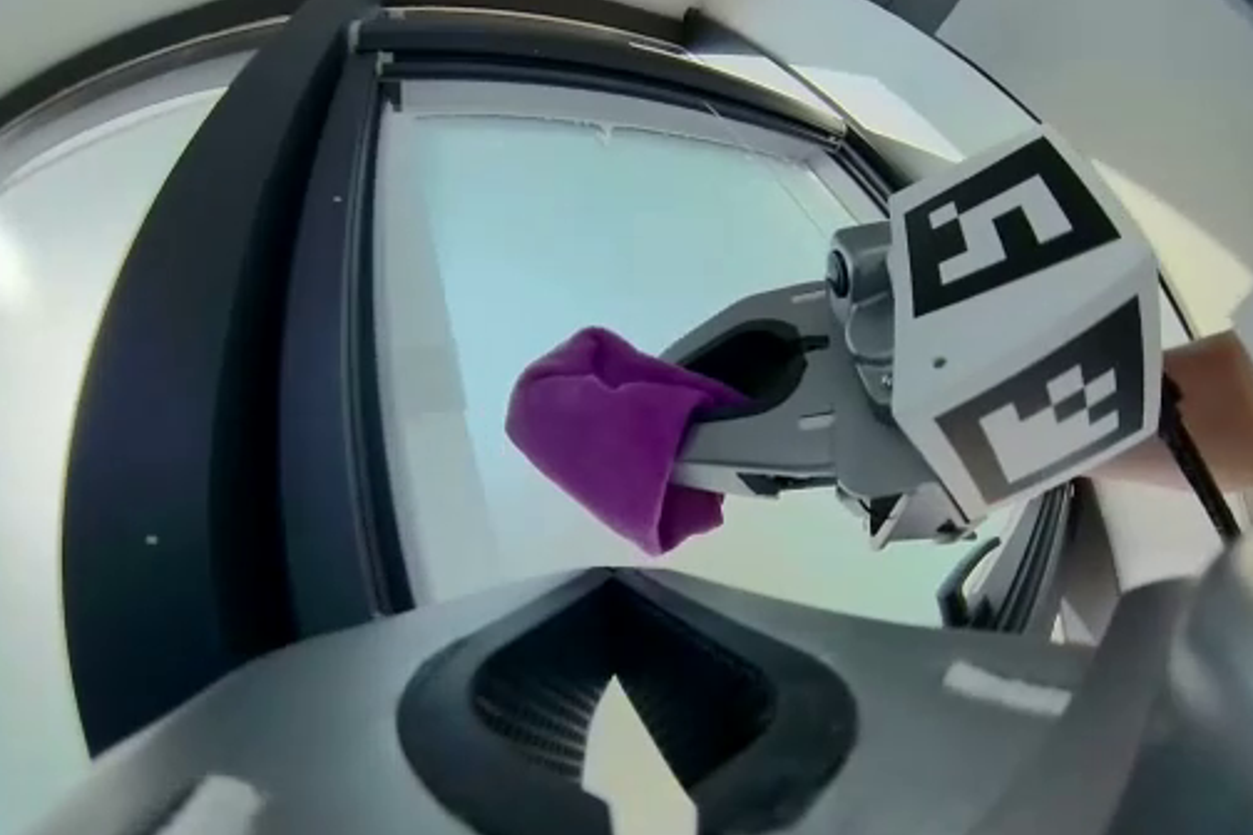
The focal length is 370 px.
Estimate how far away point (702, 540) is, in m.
0.256
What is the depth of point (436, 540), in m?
0.199
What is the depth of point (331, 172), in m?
0.189
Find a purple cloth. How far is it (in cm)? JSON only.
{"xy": [607, 433], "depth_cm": 15.1}
